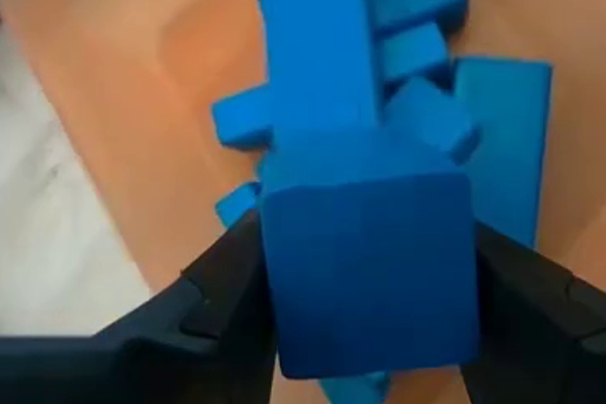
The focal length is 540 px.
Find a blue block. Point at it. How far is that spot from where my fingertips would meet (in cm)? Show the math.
Where the fingertips would meet: pixel (362, 235), depth ~ 11.0 cm
Blue block: pixel (428, 113), depth ~ 13.9 cm
Forward = object depth - fingertip depth = 13.9 - 11.0 = 2.9 cm
Right of the fingertips ~ 2.0 cm
Down from the fingertips ~ -2.6 cm
Distance = sqrt(forward**2 + right**2 + down**2) = sqrt(2.9**2 + 2.0**2 + (-2.6)**2) = 4.4 cm
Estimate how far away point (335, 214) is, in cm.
7.4
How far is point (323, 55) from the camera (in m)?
0.137
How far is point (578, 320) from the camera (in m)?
0.063
